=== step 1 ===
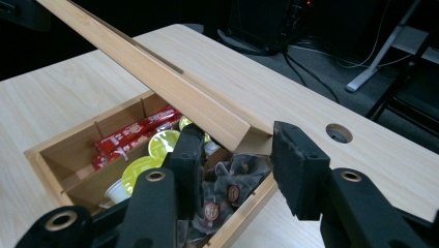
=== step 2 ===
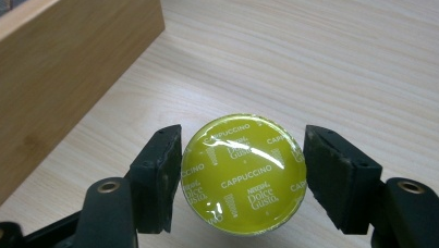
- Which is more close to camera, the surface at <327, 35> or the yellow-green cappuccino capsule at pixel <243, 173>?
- The yellow-green cappuccino capsule at pixel <243, 173>
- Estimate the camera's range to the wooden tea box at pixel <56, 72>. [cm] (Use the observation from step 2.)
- 14.0 cm
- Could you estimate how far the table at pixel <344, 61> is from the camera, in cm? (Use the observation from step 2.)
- 21.4 cm
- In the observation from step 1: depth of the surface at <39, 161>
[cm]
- 24.8 cm
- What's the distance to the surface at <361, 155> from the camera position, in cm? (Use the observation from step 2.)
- 7.1 cm
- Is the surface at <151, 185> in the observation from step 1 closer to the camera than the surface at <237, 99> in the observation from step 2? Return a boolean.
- True
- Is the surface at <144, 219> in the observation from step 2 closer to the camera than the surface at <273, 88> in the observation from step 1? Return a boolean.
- True
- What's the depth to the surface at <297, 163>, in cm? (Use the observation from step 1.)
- 7.1 cm
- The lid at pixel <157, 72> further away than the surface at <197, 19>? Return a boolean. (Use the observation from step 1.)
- False
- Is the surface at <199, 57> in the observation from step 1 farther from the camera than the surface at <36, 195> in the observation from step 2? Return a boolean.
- True
